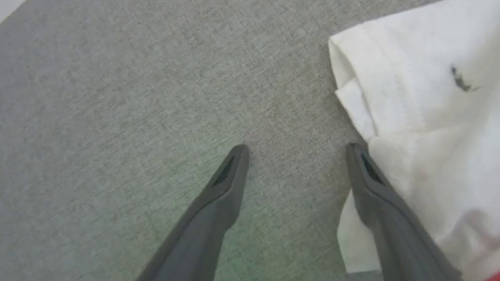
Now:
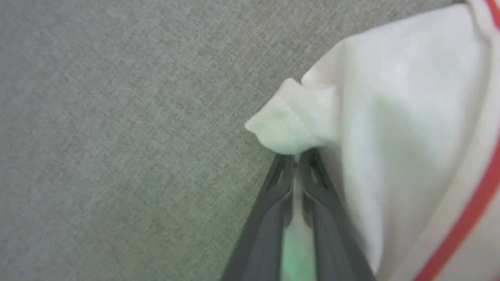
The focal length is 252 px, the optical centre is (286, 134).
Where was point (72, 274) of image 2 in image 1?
[179, 148]
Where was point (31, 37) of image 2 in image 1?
out of view
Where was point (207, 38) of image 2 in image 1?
out of view
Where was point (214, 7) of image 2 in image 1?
out of view
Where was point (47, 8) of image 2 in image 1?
out of view
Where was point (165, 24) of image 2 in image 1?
out of view
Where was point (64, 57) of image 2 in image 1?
out of view
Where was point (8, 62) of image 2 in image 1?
out of view
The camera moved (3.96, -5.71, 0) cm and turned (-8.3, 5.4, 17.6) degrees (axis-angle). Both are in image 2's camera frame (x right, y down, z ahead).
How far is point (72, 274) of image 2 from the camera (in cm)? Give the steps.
Same point in image 1: (179, 148)
Lens distortion: too large to triangulate
Estimated depth ~ 10.9 cm
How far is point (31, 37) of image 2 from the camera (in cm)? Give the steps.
Same point in image 1: out of view, so can't triangulate
Estimated depth ~ 10.4 cm
